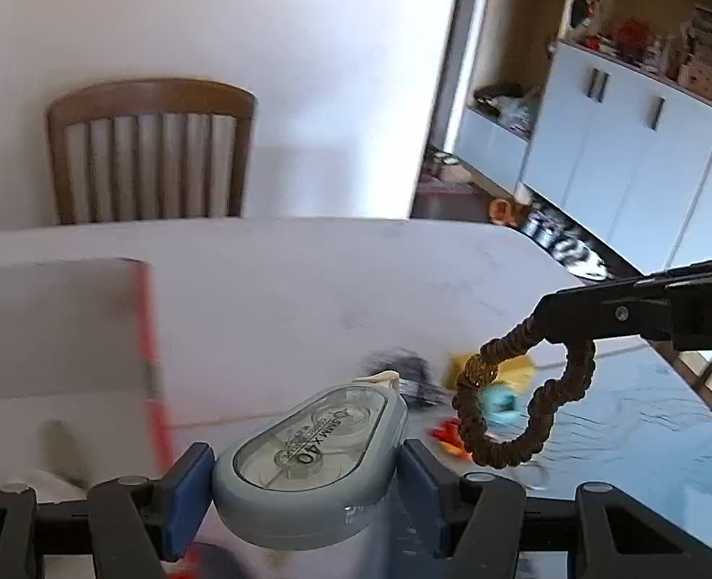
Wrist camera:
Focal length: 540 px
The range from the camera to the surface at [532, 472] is 0.37 m.
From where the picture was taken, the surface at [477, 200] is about 2.94 m away.
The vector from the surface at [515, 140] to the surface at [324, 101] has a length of 1.77 m.
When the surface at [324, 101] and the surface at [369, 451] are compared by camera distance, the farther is the surface at [324, 101].
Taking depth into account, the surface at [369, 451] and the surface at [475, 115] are 3.13 m apart.
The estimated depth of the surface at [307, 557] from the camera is 0.29 m.
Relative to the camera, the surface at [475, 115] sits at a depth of 3.00 m.
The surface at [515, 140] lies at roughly 2.74 m from the camera.
